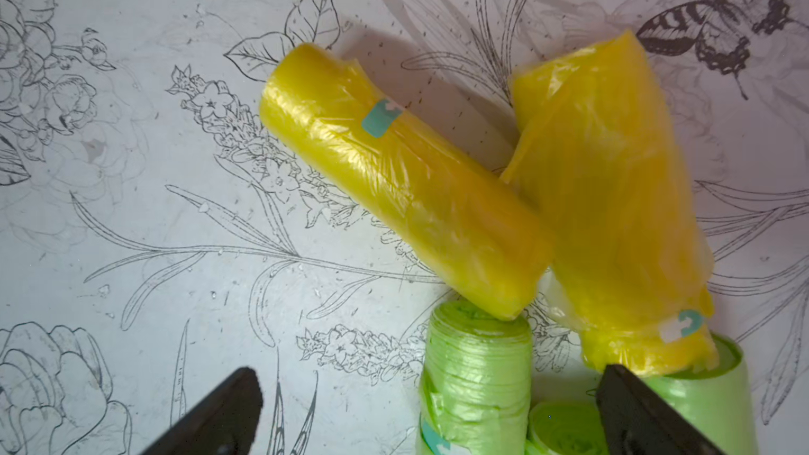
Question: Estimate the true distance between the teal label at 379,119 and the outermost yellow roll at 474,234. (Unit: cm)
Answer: 6.0 centimetres.

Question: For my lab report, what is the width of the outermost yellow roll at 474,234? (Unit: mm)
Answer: 44 millimetres.

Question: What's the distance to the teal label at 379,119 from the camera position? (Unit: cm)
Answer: 15.1 centimetres.

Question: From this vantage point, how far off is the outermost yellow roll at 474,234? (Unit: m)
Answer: 0.148 metres.

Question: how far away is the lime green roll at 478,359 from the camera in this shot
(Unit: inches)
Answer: 6.2 inches.

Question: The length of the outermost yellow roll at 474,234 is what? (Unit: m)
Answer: 0.137 metres.

